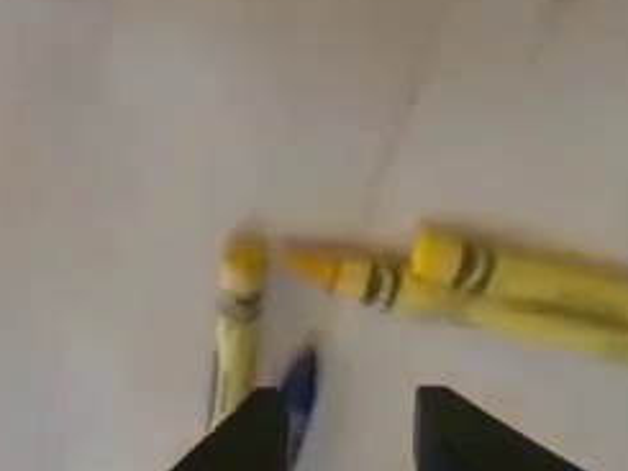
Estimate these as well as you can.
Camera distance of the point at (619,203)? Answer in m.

0.158 metres

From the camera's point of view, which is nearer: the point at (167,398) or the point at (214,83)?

the point at (214,83)

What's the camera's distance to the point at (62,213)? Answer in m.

0.163 metres

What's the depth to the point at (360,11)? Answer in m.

0.142 metres

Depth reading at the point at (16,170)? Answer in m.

0.159 metres

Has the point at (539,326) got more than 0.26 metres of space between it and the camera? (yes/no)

no

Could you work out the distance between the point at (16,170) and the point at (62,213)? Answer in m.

0.012 metres

